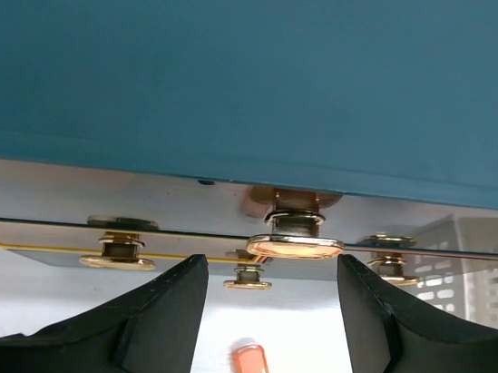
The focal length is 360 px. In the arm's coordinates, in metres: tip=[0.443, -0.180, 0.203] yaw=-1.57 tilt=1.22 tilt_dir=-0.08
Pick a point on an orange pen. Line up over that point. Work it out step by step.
Orange pen: at (251, 369)
Spot straight below the gripper: (269, 261)
Offset right in the picture ≈ 0.018 m (as if seen from straight overhead; perspective puts the point's pixel left of the landing spot)
Offset up in the picture ≈ -0.054 m
Picture right, in the arm's axes = (cos(yaw), sin(yaw)) = (cos(-1.57), sin(-1.57)) = (0.001, -1.000)
Picture up, in the arm's axes = (-sin(yaw), cos(yaw)) = (1.000, 0.001)
Move = offset right × picture right + offset up × picture up = 0.018 × (0.001, -1.000) + (-0.054) × (1.000, 0.001) = (-0.054, -0.018) m
Goal = tip + move = (0.443, -0.180) + (-0.054, -0.018) = (0.389, -0.198) m
Distance to move = √((-0.054)² + (-0.018)²) = 0.057 m
Lined up before moving (within 0.02 m)? 0.057 ≥ 0.02, so no
